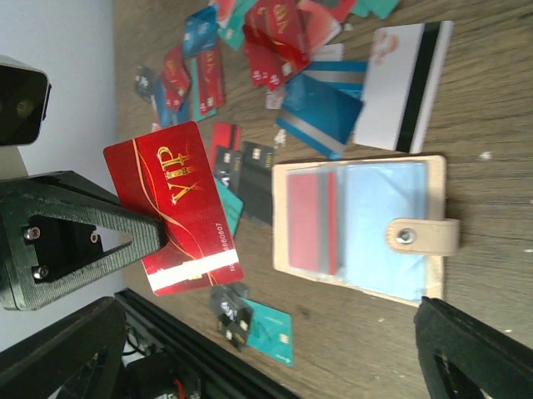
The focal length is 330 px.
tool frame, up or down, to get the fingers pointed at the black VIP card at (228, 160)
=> Down
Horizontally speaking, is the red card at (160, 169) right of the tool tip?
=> No
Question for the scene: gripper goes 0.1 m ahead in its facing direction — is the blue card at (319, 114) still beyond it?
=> Yes
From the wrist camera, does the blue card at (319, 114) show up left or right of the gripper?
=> Right
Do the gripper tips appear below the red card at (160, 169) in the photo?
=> Yes
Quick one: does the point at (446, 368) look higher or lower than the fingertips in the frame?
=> Lower
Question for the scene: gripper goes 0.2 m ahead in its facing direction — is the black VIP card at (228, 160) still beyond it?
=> Yes
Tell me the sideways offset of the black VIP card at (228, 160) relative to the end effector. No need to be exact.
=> 0.05 m to the left
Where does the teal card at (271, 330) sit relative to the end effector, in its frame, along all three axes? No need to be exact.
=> 0.00 m to the right, 0.20 m down, 0.18 m forward
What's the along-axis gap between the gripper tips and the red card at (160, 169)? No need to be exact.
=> Roughly 0.08 m
